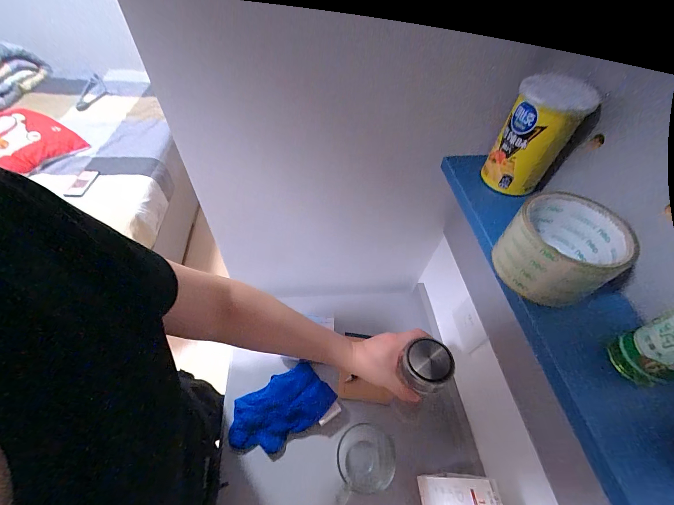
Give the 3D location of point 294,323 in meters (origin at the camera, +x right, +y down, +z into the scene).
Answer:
(-0.063, 0.105, 0.426)

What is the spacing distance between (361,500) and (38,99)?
262.2cm

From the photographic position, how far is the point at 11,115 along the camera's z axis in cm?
140.0

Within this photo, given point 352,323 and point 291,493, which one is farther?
point 352,323

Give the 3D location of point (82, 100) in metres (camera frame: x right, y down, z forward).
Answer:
(-1.554, -0.927, 1.767)

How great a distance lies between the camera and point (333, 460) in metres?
0.563

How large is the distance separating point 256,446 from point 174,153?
1461 millimetres

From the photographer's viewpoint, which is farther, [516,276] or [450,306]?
[450,306]

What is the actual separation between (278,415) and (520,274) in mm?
538

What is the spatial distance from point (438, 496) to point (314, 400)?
0.870ft

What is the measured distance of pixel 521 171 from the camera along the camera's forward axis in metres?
0.332

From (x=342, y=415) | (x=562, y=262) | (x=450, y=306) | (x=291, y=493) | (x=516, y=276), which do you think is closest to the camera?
(x=562, y=262)

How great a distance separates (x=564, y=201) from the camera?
270 mm

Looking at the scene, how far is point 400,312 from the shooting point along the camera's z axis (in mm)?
843

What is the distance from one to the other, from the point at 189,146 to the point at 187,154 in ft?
0.068

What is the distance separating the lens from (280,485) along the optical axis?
1.781 feet

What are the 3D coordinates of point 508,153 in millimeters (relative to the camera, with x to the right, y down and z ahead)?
(194, -112, 327)

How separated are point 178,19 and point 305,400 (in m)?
0.622

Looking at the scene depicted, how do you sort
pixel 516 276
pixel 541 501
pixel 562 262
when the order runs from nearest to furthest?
pixel 562 262 → pixel 516 276 → pixel 541 501

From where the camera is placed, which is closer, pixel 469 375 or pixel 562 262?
pixel 562 262

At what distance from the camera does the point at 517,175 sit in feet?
1.112

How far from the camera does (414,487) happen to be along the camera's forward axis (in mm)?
529

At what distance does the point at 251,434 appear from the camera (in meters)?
0.577
